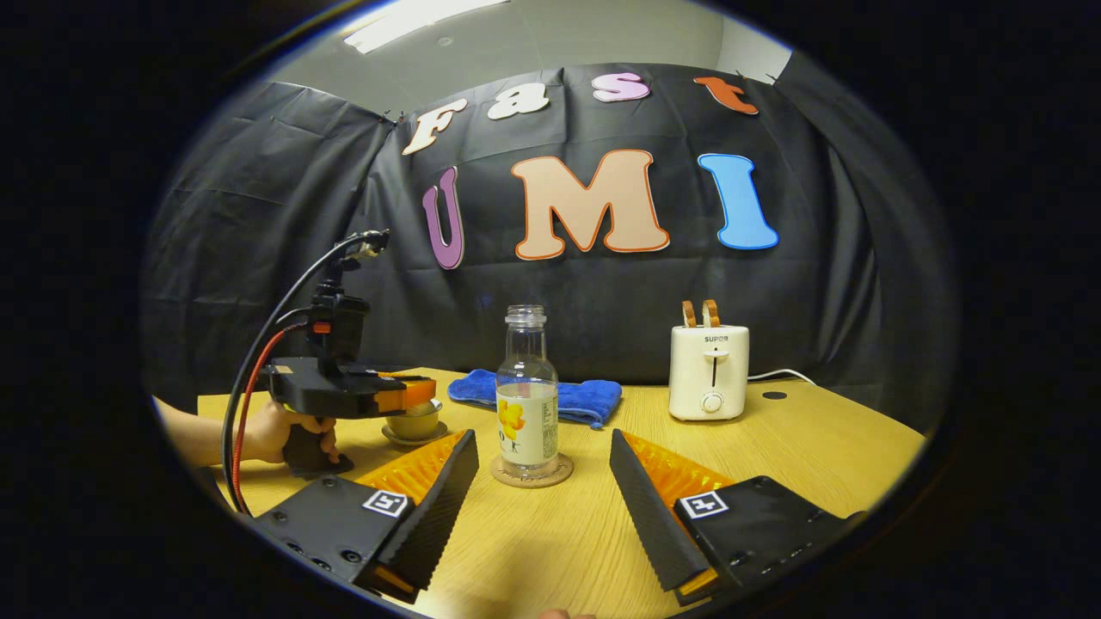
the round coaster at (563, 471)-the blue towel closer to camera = round coaster
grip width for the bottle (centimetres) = 5.8
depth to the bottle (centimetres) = 25.3
